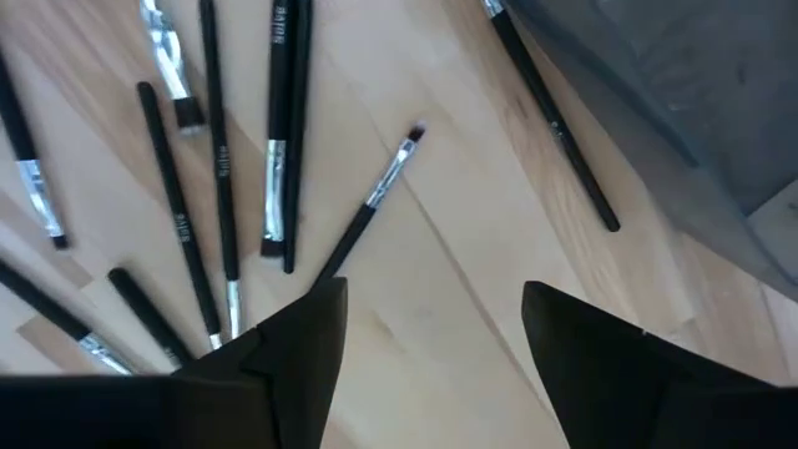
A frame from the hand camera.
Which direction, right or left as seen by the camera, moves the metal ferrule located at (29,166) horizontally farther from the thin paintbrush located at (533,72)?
left
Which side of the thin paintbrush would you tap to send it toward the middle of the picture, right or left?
right
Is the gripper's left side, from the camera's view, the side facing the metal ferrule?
yes
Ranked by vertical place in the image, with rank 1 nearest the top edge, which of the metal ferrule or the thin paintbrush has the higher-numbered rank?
the metal ferrule
